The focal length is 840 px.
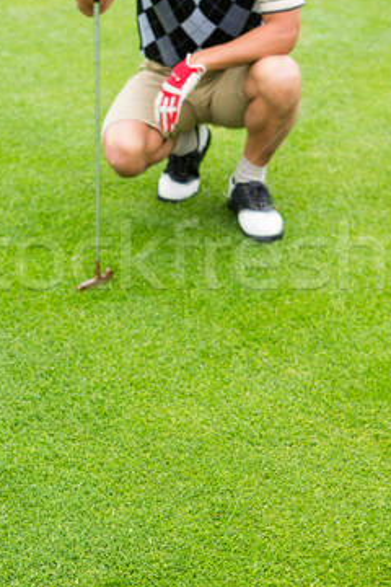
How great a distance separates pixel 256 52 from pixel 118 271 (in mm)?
878

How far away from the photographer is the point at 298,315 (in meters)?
2.67

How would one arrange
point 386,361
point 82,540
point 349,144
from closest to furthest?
point 82,540 → point 386,361 → point 349,144

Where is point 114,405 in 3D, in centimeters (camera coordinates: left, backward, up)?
(22, -228, -30)

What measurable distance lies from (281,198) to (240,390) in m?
1.16

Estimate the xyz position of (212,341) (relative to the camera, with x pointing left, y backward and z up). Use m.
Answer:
(-0.05, -2.54, -0.14)

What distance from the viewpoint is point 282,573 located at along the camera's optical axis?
1.88 metres

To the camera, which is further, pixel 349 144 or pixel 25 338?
pixel 349 144

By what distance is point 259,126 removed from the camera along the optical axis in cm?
299

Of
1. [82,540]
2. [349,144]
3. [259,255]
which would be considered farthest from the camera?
[349,144]

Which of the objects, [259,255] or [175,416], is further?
[259,255]

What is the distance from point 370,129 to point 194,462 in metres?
2.17

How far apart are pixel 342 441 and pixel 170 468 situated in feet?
1.51

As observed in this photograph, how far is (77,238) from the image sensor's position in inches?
119

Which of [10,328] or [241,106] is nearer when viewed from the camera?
[10,328]

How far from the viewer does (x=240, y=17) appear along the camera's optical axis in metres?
2.80

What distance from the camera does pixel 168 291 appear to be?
2.77m

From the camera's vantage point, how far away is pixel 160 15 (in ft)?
9.30

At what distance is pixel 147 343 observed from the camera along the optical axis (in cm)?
252

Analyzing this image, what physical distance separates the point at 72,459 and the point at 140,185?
1.54m

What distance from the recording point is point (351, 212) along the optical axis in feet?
10.5

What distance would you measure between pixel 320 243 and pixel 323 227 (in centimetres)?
12

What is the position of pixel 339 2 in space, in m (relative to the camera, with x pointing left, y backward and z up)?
(-0.89, -5.11, 1.79)
